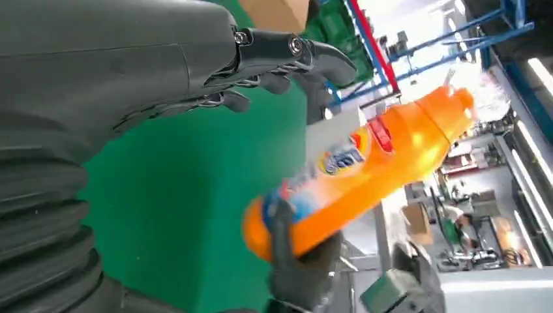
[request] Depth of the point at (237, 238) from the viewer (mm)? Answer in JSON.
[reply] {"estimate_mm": 529}
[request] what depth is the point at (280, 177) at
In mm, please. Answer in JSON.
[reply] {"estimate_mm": 709}
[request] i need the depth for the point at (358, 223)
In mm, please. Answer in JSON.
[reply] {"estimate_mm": 1724}
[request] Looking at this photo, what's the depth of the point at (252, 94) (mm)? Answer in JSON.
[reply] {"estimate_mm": 705}
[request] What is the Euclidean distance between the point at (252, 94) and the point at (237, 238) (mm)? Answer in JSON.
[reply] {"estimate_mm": 359}
